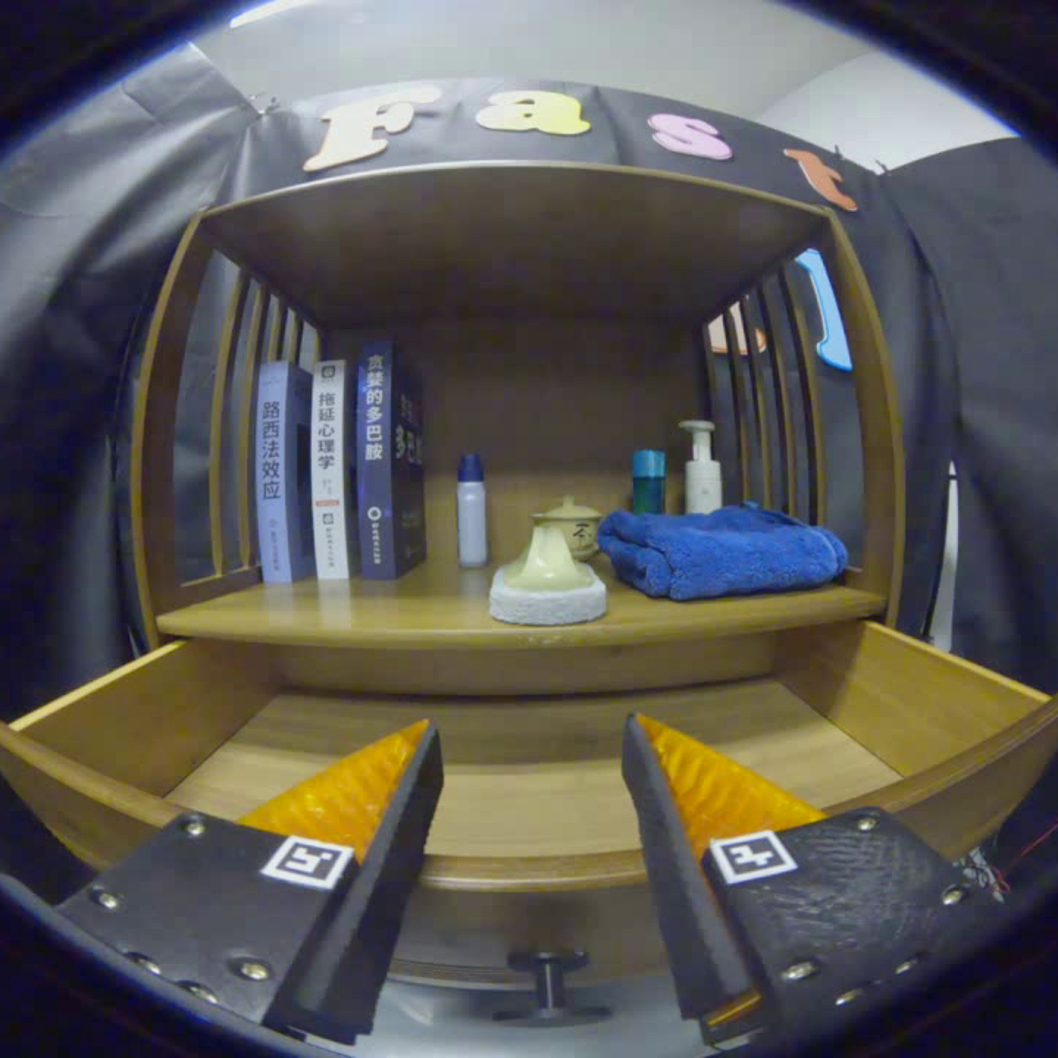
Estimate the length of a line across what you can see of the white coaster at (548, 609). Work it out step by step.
Real span ≈ 7.1 cm
Edge pixels: (490, 599), (606, 593)
Apparent span = √((606 - 490)² + (599 - 593)²) = 116 px
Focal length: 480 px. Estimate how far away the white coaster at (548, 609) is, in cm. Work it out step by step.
Distance from the camera = focal length × real span / apparent span = 480 × 7.1 / 116 = 29.4 cm
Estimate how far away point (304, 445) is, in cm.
44.8
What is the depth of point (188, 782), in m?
0.224
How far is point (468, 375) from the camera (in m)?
0.596
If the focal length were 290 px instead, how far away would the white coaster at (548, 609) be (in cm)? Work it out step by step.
Distance from the camera = focal length × real span / apparent span = 290 × 7.1 / 116 = 17.8 cm
